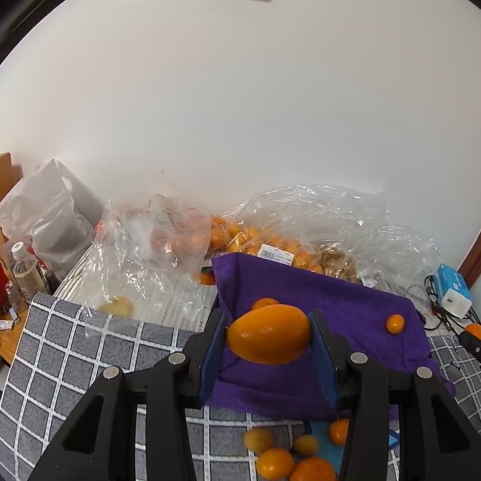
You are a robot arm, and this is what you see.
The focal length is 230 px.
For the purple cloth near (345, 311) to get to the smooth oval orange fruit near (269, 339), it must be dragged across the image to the left.
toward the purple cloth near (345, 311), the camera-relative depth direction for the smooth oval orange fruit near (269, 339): farther
